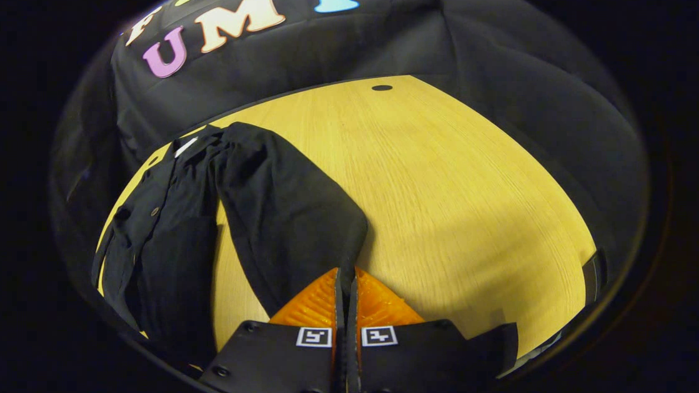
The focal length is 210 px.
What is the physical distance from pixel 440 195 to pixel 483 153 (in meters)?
0.11

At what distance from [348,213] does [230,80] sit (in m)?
0.87

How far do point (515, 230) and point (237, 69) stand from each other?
3.207ft

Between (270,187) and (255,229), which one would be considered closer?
(255,229)

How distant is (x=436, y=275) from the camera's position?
0.440 ft

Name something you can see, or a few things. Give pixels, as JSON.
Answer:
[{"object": "shirt", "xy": [159, 236]}]

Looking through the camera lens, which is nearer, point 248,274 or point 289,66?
point 248,274

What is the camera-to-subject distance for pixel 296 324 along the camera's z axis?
76 millimetres

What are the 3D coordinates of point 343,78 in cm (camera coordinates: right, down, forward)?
(-2.0, -55.3, 72.0)

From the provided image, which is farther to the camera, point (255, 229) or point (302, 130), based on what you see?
point (302, 130)

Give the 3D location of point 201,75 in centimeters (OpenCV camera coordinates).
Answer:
(-62.1, -60.5, 55.2)

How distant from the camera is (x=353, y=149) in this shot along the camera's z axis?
26.7 centimetres

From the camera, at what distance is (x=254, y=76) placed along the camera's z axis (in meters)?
0.64

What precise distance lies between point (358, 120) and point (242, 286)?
0.32 m

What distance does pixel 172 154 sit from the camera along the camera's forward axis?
39.5 cm

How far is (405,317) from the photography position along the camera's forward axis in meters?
0.08

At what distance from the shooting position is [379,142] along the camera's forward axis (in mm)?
270

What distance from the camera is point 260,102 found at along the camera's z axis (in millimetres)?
746
